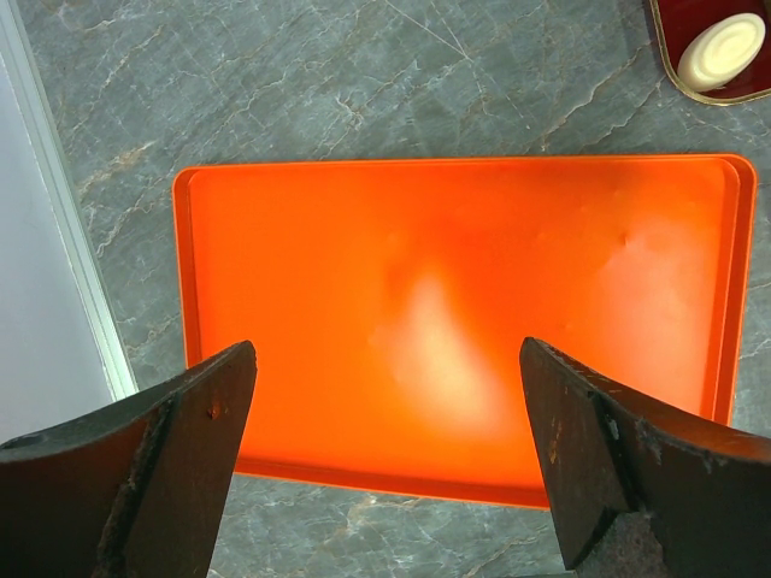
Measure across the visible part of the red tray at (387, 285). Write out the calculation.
Physical size ≈ 33.2 cm
Edges: (184, 337), (740, 329)
Size in the image = √((740 − 184)² + (337 − 329)²) = 556 px
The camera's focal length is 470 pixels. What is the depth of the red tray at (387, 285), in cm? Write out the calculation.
Distance from the camera = focal length × physical size ÷ size in the image = 470 × 33.2 ÷ 556 = 28.1 cm
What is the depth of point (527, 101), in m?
0.256
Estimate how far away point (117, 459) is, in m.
0.074
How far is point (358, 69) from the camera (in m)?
0.271
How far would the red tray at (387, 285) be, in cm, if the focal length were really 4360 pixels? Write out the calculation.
Distance from the camera = focal length × physical size ÷ size in the image = 4360 × 33.2 ÷ 556 = 260.3 cm
